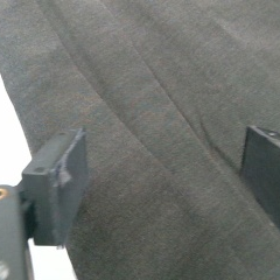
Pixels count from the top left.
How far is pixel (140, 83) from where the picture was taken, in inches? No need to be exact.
Approximately 6 in
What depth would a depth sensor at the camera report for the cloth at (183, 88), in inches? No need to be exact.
Approximately 6 in
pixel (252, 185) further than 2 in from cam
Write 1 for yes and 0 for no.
1
